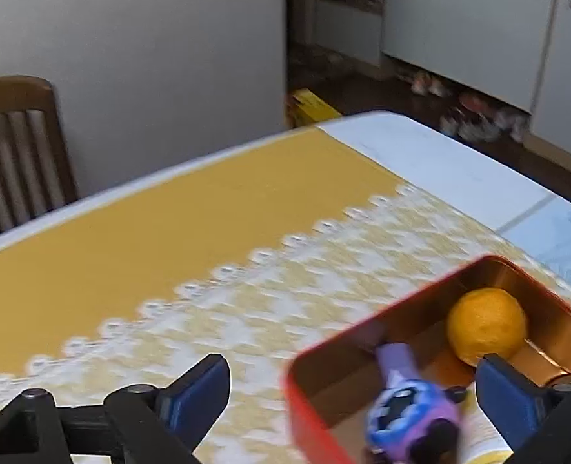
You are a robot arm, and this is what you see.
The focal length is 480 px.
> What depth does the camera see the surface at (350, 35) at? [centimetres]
280
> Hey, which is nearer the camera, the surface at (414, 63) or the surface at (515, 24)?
surface at (515, 24)
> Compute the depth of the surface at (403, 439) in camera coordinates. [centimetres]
23
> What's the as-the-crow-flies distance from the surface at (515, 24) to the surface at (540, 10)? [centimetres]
15
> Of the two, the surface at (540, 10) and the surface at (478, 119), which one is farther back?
surface at (478, 119)
